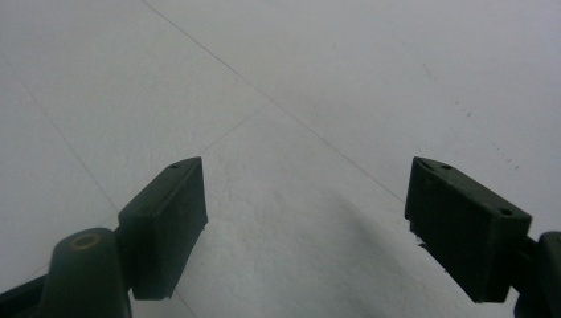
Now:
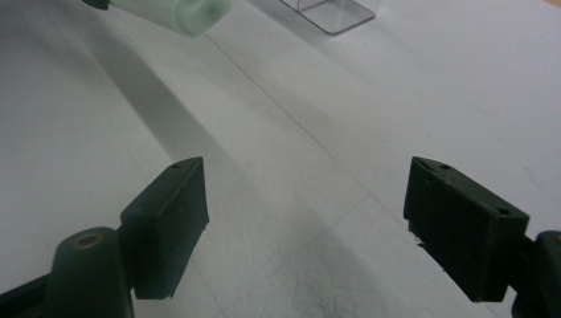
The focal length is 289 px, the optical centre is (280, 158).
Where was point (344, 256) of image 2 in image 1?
[242, 155]
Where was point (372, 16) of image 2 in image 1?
out of view
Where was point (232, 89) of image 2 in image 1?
[139, 24]
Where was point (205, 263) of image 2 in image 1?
[104, 175]
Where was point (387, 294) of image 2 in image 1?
[282, 182]
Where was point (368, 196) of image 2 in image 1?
[270, 103]
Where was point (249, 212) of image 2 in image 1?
[150, 128]
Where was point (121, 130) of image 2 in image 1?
[18, 69]
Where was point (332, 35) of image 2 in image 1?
out of view
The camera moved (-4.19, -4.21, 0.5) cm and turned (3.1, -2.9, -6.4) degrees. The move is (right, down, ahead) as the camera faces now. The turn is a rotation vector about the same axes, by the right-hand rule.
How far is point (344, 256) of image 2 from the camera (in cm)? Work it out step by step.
Match in image 1: (242, 155)
Lens distortion: small
With the camera's turn undone = (242, 155) rotated by (-3.1, 2.9, 6.4) degrees = (256, 167)
Disparity in y = 167 - 256 = -89 px
Pixels from centre = 167 - 158 = 9 px
Depth = (focal length · move down - pixels from centre · move ahead) / disparity = (289 · (-4.21) - 9 · 0.5) / (-89) = (-1216.69 - 4.5) / (-89) = -1221.19 / (-89) = 13.7 cm
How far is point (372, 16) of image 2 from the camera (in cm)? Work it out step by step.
Match in image 1: out of view, so can't triangulate
Depth by eye ≈ 24.8 cm
